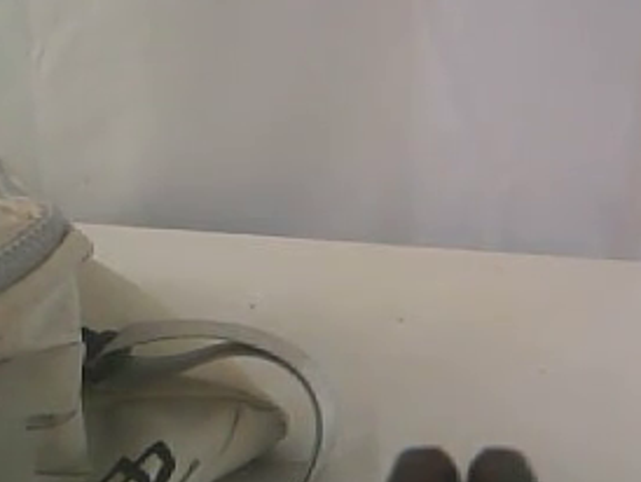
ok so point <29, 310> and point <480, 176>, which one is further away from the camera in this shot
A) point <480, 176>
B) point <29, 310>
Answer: A)
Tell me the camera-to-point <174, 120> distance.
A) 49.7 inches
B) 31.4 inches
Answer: B)
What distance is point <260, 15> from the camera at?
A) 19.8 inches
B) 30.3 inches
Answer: B)
